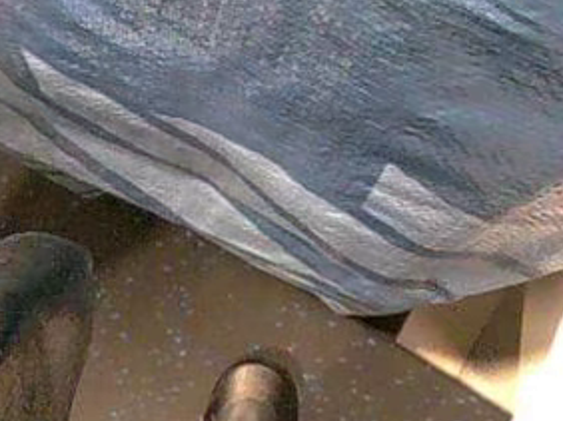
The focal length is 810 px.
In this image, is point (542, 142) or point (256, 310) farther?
point (256, 310)

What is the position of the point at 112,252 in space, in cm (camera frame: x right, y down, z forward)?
(-13.7, 3.4, 64.9)

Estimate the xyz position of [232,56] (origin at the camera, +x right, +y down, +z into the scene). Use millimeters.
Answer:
(-13, -41, 214)

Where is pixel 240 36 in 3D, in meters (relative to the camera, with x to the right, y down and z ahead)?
(-0.011, -0.044, 0.204)

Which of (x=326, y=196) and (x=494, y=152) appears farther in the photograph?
(x=326, y=196)

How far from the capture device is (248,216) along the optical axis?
36.7cm

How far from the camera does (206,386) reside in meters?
0.647

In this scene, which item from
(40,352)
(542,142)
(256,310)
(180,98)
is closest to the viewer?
(40,352)

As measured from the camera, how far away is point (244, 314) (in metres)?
0.647

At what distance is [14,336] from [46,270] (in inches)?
0.51

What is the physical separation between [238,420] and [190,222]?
24.1cm

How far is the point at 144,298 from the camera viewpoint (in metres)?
0.648

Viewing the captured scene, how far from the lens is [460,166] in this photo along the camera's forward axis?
22.0cm

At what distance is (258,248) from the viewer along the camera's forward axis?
1.282 feet

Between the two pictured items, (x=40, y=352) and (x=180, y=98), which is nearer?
(x=40, y=352)

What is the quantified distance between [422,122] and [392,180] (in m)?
0.040

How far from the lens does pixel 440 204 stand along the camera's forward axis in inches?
9.80

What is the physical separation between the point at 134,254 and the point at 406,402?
247mm

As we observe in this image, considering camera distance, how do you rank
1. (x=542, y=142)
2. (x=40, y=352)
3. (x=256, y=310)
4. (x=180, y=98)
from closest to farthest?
(x=40, y=352), (x=542, y=142), (x=180, y=98), (x=256, y=310)

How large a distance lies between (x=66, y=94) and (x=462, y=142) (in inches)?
6.37

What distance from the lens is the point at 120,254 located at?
649mm

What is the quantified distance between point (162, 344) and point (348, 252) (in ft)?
1.182

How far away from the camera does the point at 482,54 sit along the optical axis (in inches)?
6.74
